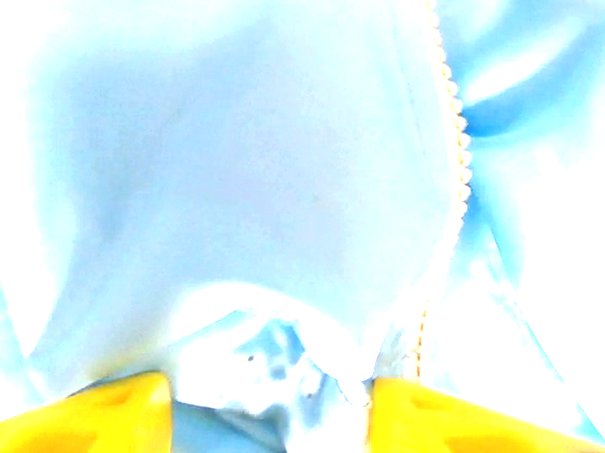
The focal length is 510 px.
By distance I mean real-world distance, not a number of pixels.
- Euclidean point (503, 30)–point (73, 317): 10.3 cm.
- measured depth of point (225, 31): 8.4 cm.
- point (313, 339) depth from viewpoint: 9.0 cm.
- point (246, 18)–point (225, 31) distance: 0.4 cm.
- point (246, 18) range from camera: 8.4 cm.
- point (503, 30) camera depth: 11.0 cm.
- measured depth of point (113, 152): 8.4 cm.
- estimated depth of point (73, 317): 8.5 cm.
